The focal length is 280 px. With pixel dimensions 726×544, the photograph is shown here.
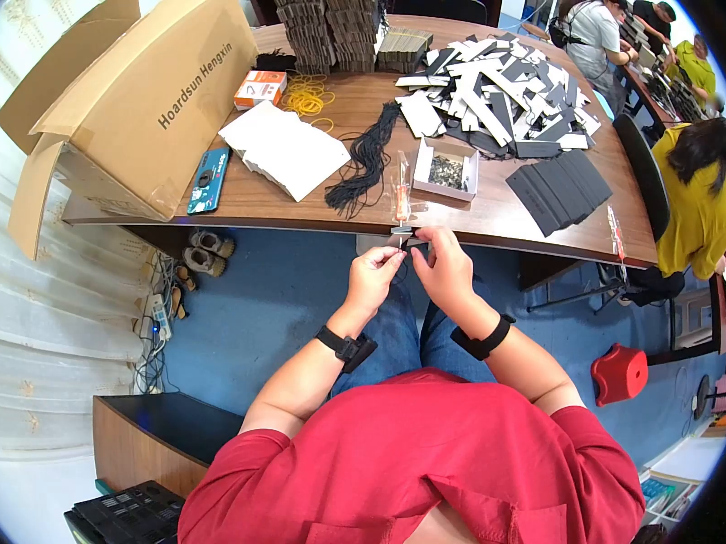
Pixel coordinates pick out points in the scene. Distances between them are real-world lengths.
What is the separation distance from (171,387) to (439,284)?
52.61 inches

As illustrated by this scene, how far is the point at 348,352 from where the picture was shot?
0.41 meters

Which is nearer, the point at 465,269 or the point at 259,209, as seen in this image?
the point at 465,269

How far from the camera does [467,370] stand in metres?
0.52

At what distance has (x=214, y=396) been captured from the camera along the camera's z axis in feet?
3.48

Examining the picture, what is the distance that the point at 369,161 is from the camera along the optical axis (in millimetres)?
458

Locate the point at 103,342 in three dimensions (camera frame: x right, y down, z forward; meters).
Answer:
(-1.113, 0.324, 0.796)

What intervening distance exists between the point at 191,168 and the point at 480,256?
116.9 centimetres

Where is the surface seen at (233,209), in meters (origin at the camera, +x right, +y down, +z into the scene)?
(-0.234, -0.113, 0.462)

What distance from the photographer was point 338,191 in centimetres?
44.9

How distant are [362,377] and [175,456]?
1.781ft

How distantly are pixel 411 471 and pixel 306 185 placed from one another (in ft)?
1.42

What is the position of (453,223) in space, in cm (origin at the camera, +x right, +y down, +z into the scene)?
(14.3, -7.6, 42.3)

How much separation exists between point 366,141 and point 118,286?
3.798ft

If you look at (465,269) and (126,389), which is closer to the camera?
(465,269)

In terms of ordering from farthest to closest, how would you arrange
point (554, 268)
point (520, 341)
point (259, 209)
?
1. point (554, 268)
2. point (259, 209)
3. point (520, 341)

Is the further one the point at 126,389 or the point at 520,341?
the point at 126,389

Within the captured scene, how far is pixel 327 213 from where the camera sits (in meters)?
0.45

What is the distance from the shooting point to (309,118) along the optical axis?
0.51 meters

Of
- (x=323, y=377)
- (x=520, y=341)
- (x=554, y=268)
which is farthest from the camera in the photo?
(x=554, y=268)

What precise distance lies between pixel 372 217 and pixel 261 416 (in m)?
0.34

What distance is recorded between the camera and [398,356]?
55.2 centimetres

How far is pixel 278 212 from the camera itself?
451 millimetres
